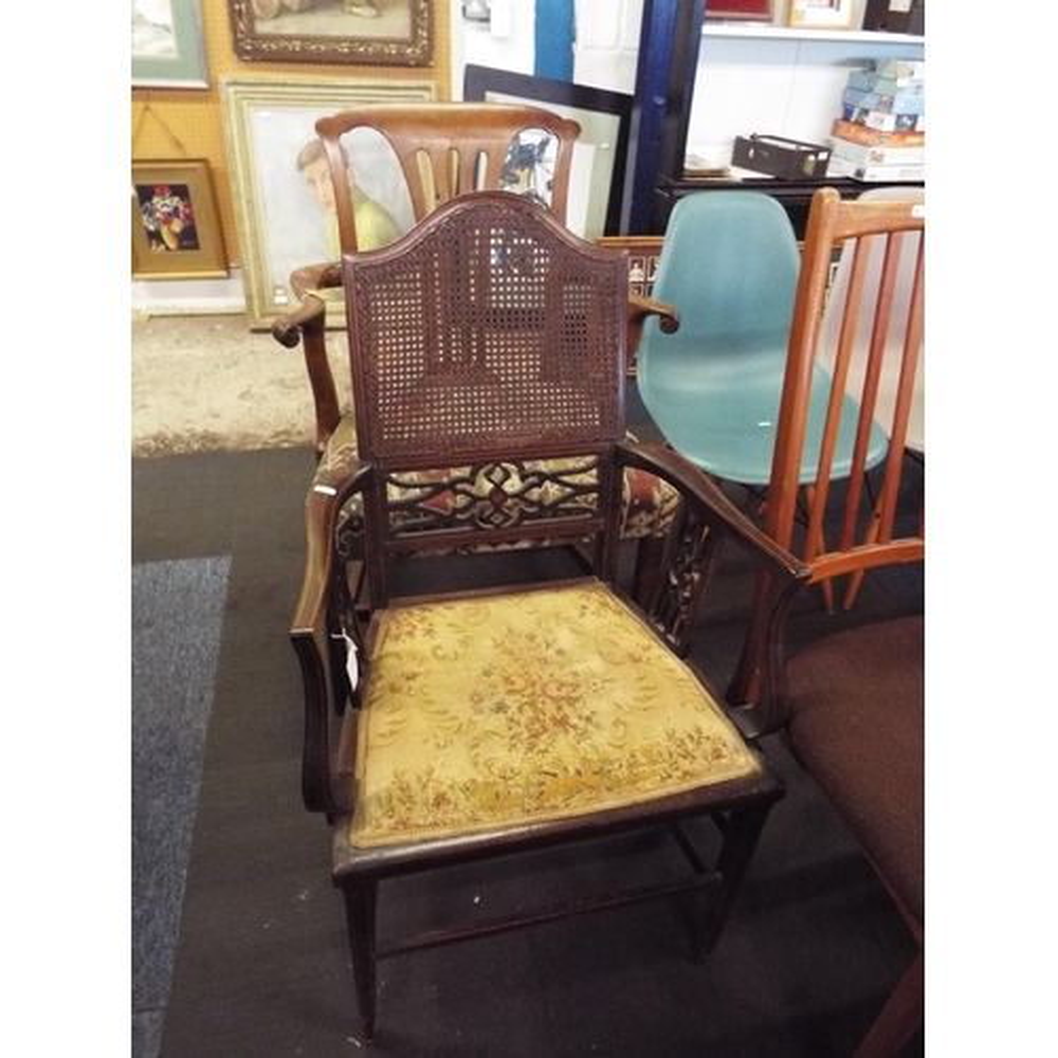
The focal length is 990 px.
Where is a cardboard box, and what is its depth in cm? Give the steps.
Pixel: (779, 157)
Edges: (733, 151), (826, 163)
Apparent size = sqrt((826 - 733)**2 + (163 - 151)**2) = 94 px
True size ~ 24.6 cm
Distance from the camera = focal length * true size / apparent size = 990 * 24.6 / 94 = 259.1 cm
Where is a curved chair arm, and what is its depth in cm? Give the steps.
Pixel: (324, 637)
Edges: (316, 811), (329, 472)
Apparent size = sqrt((329 - 316)**2 + (811 - 472)**2) = 339 px
True size ~ 37.2 cm
Distance from the camera = focal length * true size / apparent size = 990 * 37.2 / 339 = 108.6 cm
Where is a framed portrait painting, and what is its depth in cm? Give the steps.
Pixel: (297, 180)
Edges: (257, 329), (333, 79)
Apparent size = sqrt((333 - 257)**2 + (329 - 79)**2) = 261 px
True size ~ 74.5 cm
Distance from the camera = focal length * true size / apparent size = 990 * 74.5 / 261 = 282.6 cm
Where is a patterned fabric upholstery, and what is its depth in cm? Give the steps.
Pixel: (527, 718)
Edges: (358, 735), (714, 705)
Apparent size = sqrt((714 - 358)**2 + (735 - 705)**2) = 357 px
True size ~ 42.5 cm
Distance from the camera = focal length * true size / apparent size = 990 * 42.5 / 357 = 117.9 cm
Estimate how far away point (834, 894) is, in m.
1.480
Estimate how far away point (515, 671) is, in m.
1.243
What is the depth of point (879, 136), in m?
2.600
